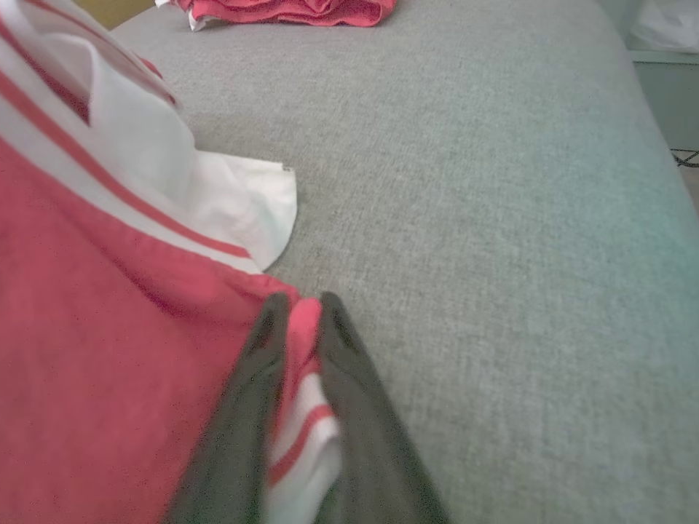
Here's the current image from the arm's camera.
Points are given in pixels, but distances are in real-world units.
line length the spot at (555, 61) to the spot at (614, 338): 17.9cm
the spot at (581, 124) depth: 17.8cm
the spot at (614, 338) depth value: 11.0cm
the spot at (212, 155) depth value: 12.5cm
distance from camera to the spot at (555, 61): 21.8cm
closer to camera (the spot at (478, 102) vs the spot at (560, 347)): the spot at (560, 347)
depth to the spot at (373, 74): 19.2cm
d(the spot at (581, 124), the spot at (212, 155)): 16.8cm
